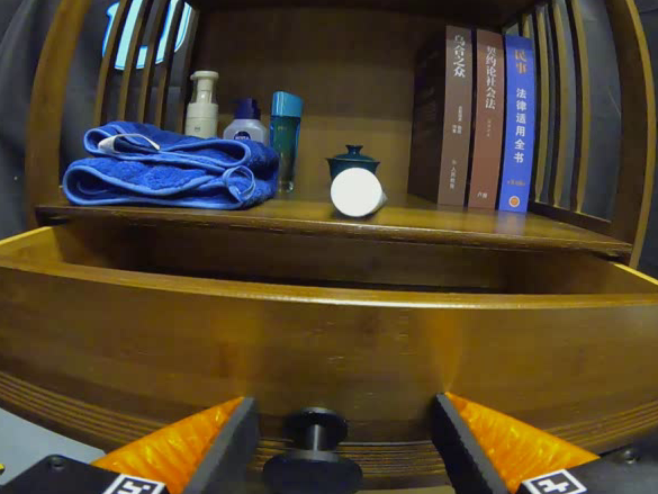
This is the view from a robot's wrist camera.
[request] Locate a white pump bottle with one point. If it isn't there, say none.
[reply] (200, 105)
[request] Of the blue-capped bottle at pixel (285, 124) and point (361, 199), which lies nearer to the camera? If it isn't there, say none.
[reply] point (361, 199)
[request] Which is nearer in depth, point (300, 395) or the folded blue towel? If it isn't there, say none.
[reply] point (300, 395)
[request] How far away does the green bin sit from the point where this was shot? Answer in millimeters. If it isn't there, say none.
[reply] none
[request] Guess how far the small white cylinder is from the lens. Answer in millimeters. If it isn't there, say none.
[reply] 263
